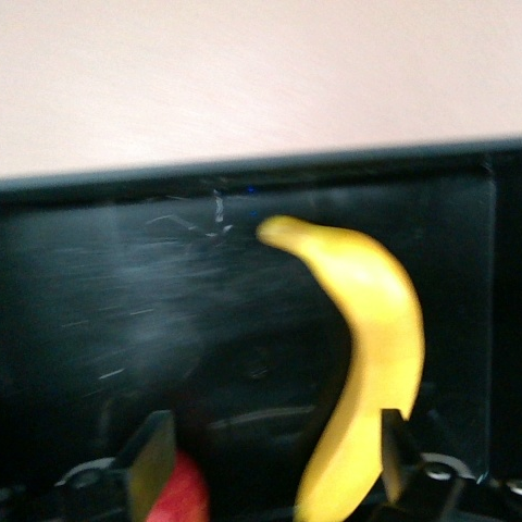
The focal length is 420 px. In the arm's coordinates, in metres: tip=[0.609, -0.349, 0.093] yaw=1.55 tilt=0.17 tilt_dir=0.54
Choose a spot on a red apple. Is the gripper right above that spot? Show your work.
Red apple: pixel (184, 498)
Going straight down, the gripper lands at: (272, 333)
Error right in the image ≈ -0.053 m
Error up in the image ≈ -0.082 m
Image right, in the arm's axes = (cos(yaw), sin(yaw)) = (cos(1.55), sin(1.55)) = (0.021, 1.000)
Image up, in the arm's axes = (-sin(yaw), cos(yaw)) = (-1.000, 0.021)
Move = error right × image right + error up × image up = -0.053 × (0.021, 1.000) + (-0.082) × (-1.000, 0.021) = (0.081, -0.055) m
New position = tip + move = (0.609, -0.349) + (0.081, -0.055) = (0.690, -0.404) m
Distance to move = √(0.081² + (-0.055)²) = 0.098 m
Lined up (within 0.02 m)? 0.098 ≥ 0.02, so no
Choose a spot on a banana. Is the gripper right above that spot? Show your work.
Banana: pixel (372, 349)
Going straight down, the gripper lands at: (272, 333)
Error right in the image ≈ 0.052 m
Error up in the image ≈ 0.003 m
Image right, in the arm's axes = (cos(yaw), sin(yaw)) = (cos(1.55), sin(1.55)) = (0.021, 1.000)
Image up, in the arm's axes = (-sin(yaw), cos(yaw)) = (-1.000, 0.021)
Move = error right × image right + error up × image up = 0.052 × (0.021, 1.000) + 0.003 × (-1.000, 0.021) = (-0.002, 0.052) m
New position = tip + move = (0.609, -0.349) + (-0.002, 0.052) = (0.607, -0.297) m
Distance to move = √((-0.002)² + 0.052²) = 0.052 m
Lined up (within 0.02 m)? 0.052 ≥ 0.02, so no
